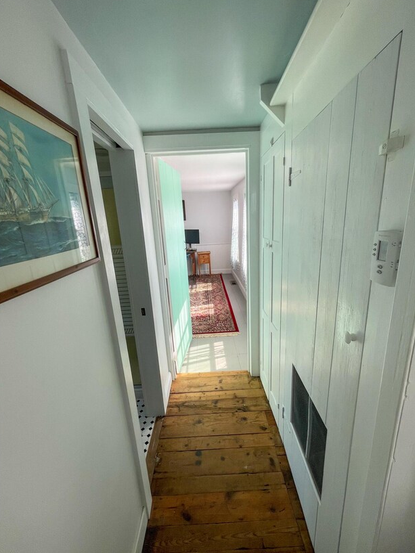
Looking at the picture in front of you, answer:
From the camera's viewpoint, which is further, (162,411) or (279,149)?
(162,411)

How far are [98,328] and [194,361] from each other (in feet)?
6.53

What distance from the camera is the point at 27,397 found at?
52cm

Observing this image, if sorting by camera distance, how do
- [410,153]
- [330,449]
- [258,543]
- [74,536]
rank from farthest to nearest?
[258,543] → [330,449] → [74,536] → [410,153]

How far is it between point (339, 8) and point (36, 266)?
3.90 feet

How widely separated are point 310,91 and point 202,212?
18.2 feet

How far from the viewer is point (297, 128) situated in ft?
3.59

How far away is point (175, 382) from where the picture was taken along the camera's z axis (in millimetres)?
2232

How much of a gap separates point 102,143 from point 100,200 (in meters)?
0.63

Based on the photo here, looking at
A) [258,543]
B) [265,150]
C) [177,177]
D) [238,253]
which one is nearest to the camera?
[258,543]

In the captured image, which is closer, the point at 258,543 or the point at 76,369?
the point at 76,369

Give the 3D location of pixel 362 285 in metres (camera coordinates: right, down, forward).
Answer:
(0.47, 0.03, 0.63)

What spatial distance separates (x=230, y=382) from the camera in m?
2.17

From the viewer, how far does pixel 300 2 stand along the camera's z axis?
732mm

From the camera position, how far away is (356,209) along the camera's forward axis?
656 mm

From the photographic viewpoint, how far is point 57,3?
27.6 inches

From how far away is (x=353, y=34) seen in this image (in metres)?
0.65

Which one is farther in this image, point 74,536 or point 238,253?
point 238,253

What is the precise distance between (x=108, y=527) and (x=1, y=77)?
58.1 inches

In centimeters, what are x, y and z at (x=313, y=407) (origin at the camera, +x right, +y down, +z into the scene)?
(52, 64, 102)

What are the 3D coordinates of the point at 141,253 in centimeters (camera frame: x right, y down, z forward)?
(-49, -17, 159)

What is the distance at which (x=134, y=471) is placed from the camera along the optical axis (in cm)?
110

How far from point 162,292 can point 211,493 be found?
148 cm
